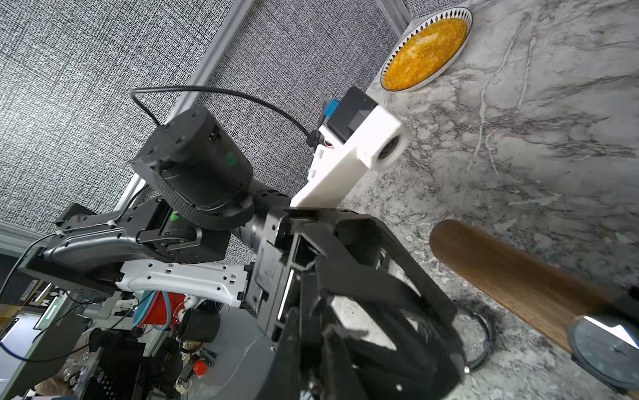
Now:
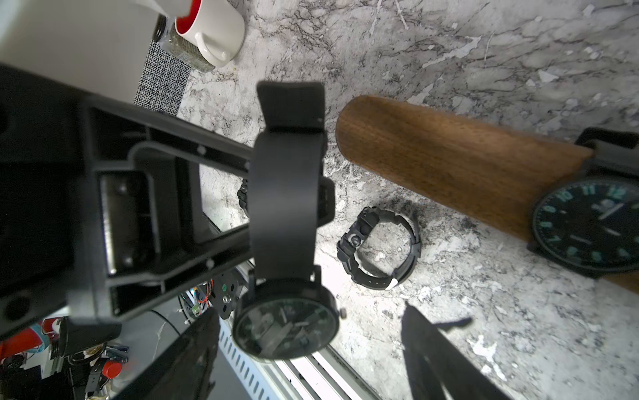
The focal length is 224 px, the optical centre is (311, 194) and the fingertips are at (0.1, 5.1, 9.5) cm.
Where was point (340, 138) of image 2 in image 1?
[432, 242]
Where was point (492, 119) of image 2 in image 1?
[571, 259]
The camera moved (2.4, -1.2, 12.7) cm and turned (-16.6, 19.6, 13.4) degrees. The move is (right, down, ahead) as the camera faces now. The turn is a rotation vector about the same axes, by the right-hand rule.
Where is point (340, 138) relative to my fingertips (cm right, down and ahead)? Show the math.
In image 1: (432, 242)
Lens distortion: small, but non-square pixels can throw off triangulation
Depth by eye ≈ 17.7 cm
Right of the camera ≈ 2.3 cm
Down from the camera ≈ -4.1 cm
Offset = (right, down, depth) - fingertips = (2.3, -4.1, 17.7) - (0.1, 5.1, 9.5) = (2.2, -9.2, 8.2) cm
Would closing now pinch that exact spot? no
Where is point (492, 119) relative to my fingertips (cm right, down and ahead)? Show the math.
In image 1: (571, 259)
Lens distortion: small
With the camera's turn undone = (571, 259) rotated by (16.6, -19.6, -13.4) degrees = (437, 146)
Parallax in x = 437 - 492 = -55 px
Pixels from centre = 437 - 311 = 126 px
Depth = (focal length × move right - pixels from centre × move ahead) / parallax = (224 × 2.4 - 126 × 12.7) / (-55) = (537.6 - 1600.2) / (-55) = -1062.6 / (-55) = 19.3 cm
Right of the camera ≈ 15.7 cm
Down from the camera ≈ -6.0 cm
Offset = (right, down, depth) - fingertips = (15.7, -6.0, 19.3) - (0.1, 5.1, 9.5) = (15.6, -11.1, 9.8) cm
Would closing now pinch that exact spot? no
